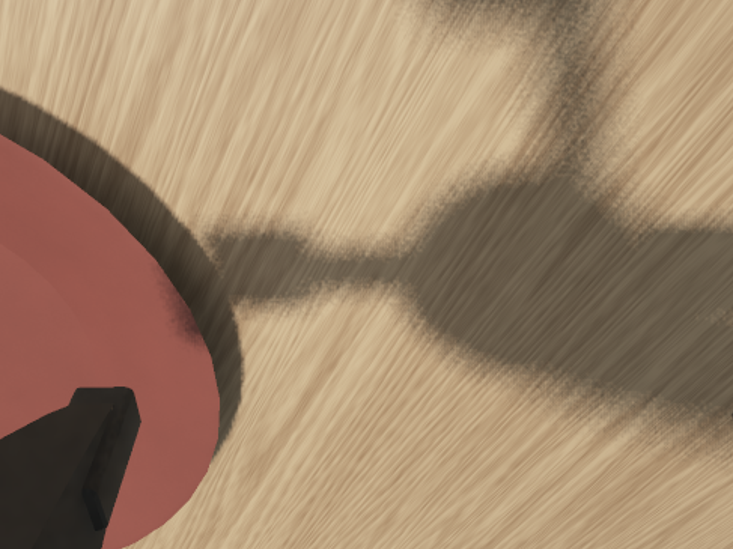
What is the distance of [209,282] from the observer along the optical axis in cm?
20.0

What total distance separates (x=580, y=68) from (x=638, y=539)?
230mm

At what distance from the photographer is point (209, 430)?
207mm

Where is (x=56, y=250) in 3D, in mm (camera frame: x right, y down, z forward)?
(-92, -7, 178)

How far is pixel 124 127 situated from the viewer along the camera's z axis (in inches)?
6.62

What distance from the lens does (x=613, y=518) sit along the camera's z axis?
0.942 ft

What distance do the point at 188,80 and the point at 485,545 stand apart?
0.245 m

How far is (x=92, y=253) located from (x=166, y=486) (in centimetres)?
10.1

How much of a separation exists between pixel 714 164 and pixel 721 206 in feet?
0.051

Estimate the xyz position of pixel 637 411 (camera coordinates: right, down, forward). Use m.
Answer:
(0.104, 0.053, 0.247)

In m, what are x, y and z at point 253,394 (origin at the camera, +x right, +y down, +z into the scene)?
(-0.042, 0.045, 0.230)

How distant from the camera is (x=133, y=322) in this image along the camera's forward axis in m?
0.191

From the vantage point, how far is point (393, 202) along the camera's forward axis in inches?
7.39

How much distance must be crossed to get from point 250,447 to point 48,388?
0.261ft

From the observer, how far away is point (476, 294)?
210 millimetres

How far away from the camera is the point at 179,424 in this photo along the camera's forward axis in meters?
0.211

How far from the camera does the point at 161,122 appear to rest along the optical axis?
168mm
